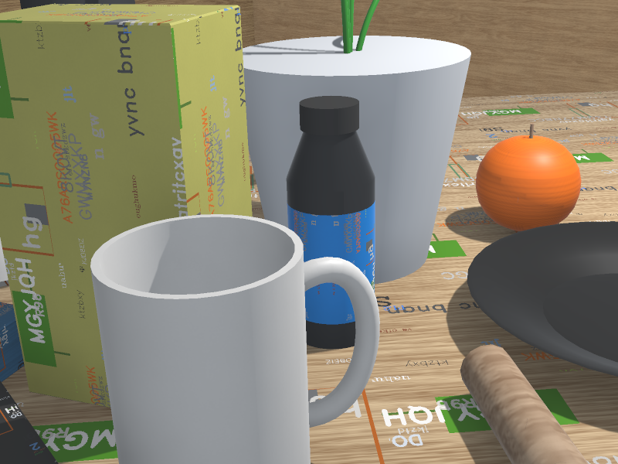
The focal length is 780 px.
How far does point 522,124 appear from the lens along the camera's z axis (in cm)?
84.4

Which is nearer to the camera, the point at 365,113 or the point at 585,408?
the point at 585,408

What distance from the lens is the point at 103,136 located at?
0.317 meters

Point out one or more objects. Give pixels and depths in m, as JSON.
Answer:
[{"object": "mug", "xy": [221, 342], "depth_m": 0.246}, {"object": "box", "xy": [107, 157], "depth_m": 0.320}, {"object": "bottle", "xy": [332, 210], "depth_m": 0.388}]

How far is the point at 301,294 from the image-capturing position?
10.61 inches

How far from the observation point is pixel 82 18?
12.24 inches

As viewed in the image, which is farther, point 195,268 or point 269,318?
point 195,268

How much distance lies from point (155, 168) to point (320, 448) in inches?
5.48

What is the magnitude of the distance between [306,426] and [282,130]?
8.05 inches

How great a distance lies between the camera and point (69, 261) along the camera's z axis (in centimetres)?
34.7

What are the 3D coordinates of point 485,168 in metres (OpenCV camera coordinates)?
(0.123, -0.044, 0.546)

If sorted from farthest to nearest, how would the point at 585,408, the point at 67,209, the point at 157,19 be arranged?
the point at 585,408 > the point at 67,209 > the point at 157,19

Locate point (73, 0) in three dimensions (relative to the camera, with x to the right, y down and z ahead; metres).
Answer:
(-0.152, -0.149, 0.503)

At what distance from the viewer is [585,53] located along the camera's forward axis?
2588 mm

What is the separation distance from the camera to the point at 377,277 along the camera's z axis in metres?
0.487

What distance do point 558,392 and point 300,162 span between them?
167 millimetres

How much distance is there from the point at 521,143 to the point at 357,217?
0.197m

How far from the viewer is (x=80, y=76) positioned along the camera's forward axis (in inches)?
12.21
